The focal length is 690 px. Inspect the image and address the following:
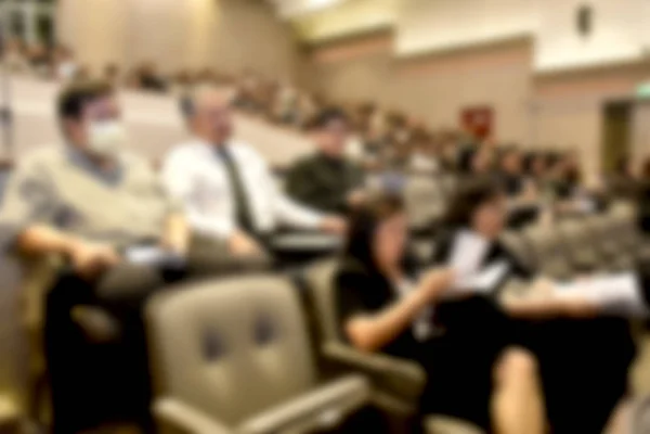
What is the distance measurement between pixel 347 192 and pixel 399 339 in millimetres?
1155

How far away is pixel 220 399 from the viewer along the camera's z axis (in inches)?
49.3

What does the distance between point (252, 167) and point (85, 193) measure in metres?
0.66

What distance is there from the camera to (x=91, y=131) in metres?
1.66

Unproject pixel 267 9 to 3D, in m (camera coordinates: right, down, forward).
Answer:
(-1.02, -3.63, 12.00)

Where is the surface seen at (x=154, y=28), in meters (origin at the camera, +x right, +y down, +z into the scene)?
(-2.63, -2.90, 10.57)

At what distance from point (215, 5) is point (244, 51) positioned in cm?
92

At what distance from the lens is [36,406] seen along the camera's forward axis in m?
1.54

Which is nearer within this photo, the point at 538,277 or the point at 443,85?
the point at 538,277

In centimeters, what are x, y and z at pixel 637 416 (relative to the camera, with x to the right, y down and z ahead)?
(27, 17, 60)

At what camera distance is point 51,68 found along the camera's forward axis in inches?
292

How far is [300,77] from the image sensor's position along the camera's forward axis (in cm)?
1269

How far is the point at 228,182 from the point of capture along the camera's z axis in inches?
83.1

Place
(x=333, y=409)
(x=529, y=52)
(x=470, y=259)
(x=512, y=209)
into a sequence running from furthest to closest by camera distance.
(x=529, y=52), (x=512, y=209), (x=470, y=259), (x=333, y=409)

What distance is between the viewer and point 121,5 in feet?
33.0

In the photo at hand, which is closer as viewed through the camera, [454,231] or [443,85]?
[454,231]

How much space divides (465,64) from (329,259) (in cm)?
777

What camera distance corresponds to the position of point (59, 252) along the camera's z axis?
1388mm

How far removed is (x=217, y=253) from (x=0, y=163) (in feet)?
2.09

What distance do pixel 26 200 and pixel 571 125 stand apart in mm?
7251

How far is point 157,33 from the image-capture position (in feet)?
34.8

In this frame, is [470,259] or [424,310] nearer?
[424,310]

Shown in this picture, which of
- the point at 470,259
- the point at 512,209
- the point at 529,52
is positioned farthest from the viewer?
the point at 529,52
